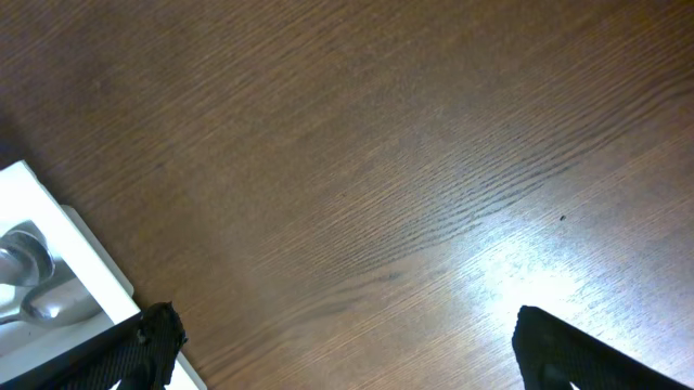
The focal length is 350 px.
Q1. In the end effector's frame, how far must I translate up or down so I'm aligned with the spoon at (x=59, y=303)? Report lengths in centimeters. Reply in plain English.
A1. The TCP, moving up or down in the gripper's own frame to center on the spoon at (x=59, y=303), needs to go 10.3 centimeters down.

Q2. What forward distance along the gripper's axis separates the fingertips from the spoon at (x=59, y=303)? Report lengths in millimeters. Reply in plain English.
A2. In the pointing direction, the distance still to close between the jaws and the spoon at (x=59, y=303) is 120 millimeters.

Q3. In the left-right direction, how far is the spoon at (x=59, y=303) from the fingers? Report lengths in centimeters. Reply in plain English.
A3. To be in line with the spoon at (x=59, y=303), the fingertips should slide 20.3 centimeters to the left.

